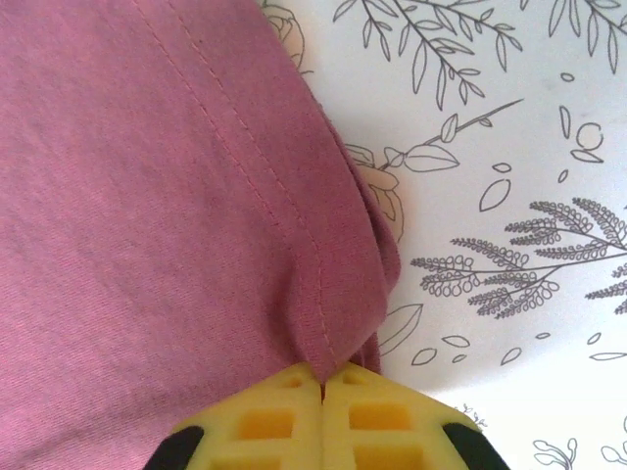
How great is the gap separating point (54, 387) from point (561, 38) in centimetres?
14.1

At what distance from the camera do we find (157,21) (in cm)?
7.8

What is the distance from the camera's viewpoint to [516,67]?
8.1 cm

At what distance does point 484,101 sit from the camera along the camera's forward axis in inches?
3.24

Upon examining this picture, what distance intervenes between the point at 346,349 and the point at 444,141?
51 mm

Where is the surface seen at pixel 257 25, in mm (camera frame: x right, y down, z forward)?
(-12, -43, 78)

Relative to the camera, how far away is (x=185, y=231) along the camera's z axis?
88 mm

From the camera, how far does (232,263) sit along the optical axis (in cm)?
8.9

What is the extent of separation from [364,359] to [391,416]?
0.066 ft

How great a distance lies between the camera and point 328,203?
0.084 meters

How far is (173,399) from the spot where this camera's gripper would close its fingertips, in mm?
37

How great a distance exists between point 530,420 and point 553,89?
8.1 centimetres

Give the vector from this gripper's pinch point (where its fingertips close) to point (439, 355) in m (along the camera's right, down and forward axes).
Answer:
(0.029, -0.006, 0.001)

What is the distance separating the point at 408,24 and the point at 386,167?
3.0cm

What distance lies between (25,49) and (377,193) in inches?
3.20

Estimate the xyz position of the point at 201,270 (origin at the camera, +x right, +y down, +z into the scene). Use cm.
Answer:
(-2.7, 0.8, 8.9)

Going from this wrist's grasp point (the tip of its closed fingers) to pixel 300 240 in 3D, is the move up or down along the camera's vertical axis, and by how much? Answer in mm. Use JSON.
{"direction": "up", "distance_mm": 34}

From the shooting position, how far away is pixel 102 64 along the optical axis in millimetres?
81

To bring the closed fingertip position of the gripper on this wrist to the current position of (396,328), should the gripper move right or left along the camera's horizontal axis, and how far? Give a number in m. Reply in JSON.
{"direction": "right", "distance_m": 0.018}

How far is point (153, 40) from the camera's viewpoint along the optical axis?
3.13 inches

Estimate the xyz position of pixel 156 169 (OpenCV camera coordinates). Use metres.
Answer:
(-0.036, -0.014, 0.085)

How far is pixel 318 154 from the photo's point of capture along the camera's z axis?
0.271ft
